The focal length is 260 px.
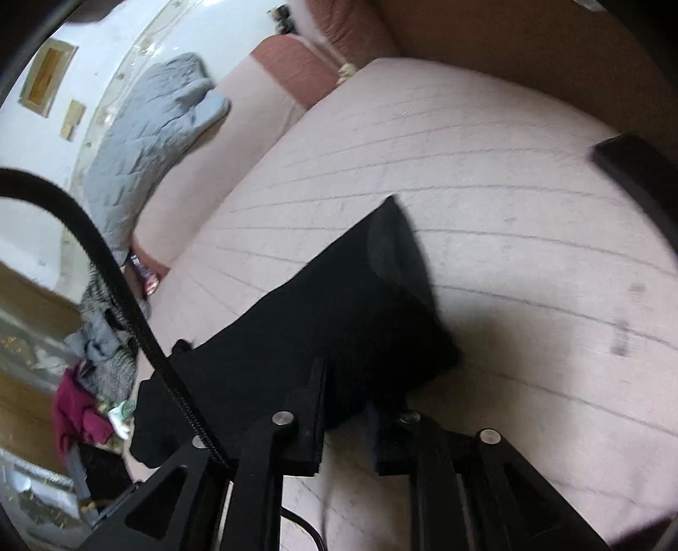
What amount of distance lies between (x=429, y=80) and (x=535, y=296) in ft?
0.910

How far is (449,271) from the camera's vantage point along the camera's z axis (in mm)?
123

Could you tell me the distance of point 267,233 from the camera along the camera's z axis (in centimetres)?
28.0

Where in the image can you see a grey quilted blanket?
(152, 127)

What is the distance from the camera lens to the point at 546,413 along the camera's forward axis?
6.5 centimetres

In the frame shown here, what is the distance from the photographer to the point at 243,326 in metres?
0.204

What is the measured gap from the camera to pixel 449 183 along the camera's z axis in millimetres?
148

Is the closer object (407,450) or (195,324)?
(407,450)

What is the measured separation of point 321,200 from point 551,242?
0.191 metres

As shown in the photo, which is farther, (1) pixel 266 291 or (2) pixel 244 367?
(1) pixel 266 291

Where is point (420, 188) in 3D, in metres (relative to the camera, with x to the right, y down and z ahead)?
(0.053, -0.058, 0.162)

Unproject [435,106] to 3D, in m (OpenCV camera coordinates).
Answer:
(0.090, -0.162, 0.198)

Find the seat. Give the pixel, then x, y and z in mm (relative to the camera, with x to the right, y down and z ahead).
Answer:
[488, 178], at (88, -60, 130)

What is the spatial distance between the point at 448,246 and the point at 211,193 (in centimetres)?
61.2

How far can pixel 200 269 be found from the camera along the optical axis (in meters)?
0.407

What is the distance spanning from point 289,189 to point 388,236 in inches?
7.60

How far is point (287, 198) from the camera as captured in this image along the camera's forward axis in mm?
287

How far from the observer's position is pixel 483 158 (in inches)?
5.45

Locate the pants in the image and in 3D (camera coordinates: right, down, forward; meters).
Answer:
(330, 322), at (-0.005, 0.026, 0.144)

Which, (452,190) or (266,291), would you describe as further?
(266,291)
